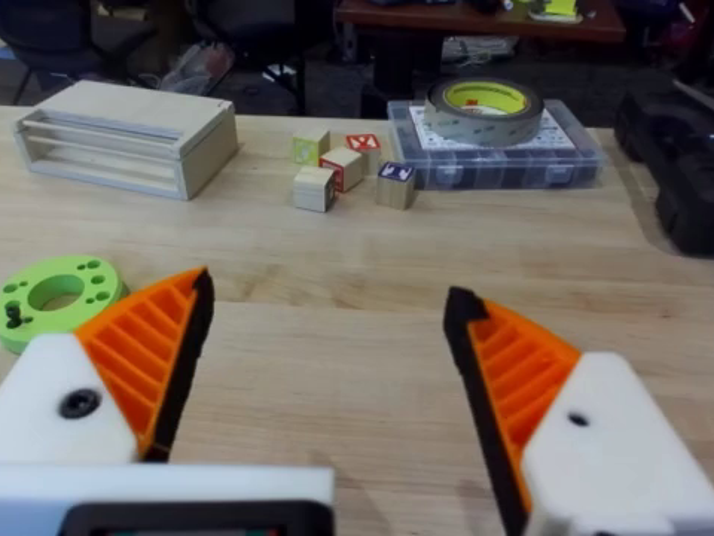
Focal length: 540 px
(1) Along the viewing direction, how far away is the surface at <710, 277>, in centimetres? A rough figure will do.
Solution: 44 cm
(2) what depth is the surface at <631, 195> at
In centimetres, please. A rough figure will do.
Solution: 53 cm
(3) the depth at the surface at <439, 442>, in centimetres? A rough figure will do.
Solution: 32 cm
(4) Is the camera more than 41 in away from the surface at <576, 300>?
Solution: No
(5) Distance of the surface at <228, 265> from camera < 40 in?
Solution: Yes
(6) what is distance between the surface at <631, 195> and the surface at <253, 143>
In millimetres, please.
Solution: 382 mm
